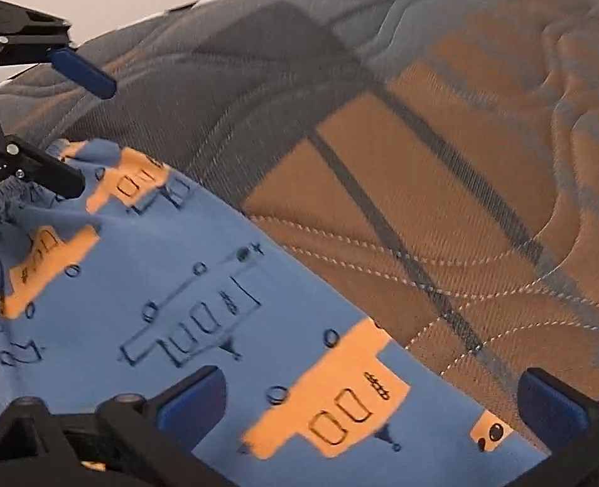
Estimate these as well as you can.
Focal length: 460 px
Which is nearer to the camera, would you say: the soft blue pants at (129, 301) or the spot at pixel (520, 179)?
the soft blue pants at (129, 301)
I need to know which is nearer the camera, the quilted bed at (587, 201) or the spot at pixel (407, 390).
the spot at pixel (407, 390)
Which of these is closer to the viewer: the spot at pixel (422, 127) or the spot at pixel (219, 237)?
the spot at pixel (219, 237)
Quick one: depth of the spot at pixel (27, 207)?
29 cm
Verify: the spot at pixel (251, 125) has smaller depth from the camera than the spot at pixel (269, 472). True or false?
false
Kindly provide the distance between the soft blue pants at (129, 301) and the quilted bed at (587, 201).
28 cm
